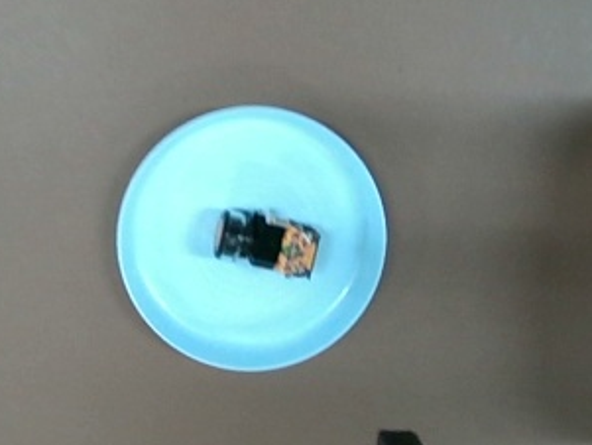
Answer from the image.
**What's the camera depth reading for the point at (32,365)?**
54 centimeters.

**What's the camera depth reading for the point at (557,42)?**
55 centimeters.

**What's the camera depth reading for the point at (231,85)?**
53 centimeters.

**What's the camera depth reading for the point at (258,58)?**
53 centimeters.

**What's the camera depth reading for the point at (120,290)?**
54 centimeters.

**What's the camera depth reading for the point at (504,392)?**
60 centimeters.

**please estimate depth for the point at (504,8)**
54 centimeters.

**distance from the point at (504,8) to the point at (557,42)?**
5 centimeters.

